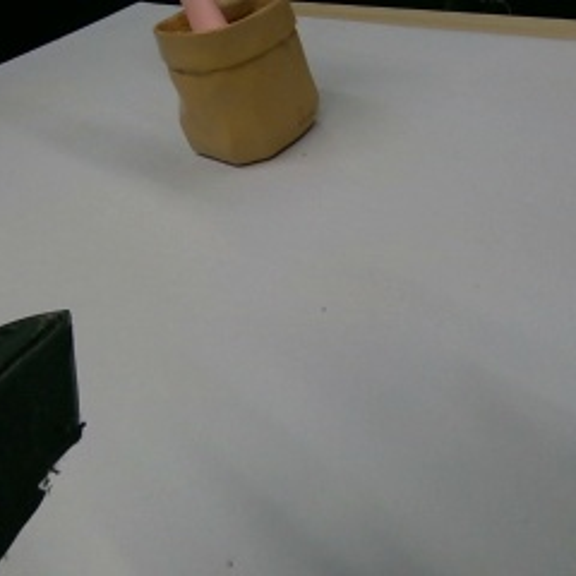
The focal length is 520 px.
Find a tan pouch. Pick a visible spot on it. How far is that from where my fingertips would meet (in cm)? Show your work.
Where the fingertips would meet: pixel (318, 318), depth: about 11.2 cm
Tan pouch: pixel (238, 66), depth: about 26.7 cm
Ahead = object depth - fingertip depth = 26.7 - 11.2 = 15.5 cm
Right of the fingertips: about -2.9 cm
Down from the fingertips: about -12.0 cm
Distance = sqrt(ahead^2 + right^2 + down^2) = sqrt(15.5^2 + (-2.9)^2 + (-12.0)^2) = 19.8 cm
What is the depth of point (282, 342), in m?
0.204
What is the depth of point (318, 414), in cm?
17.8
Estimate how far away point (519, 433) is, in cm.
16.0
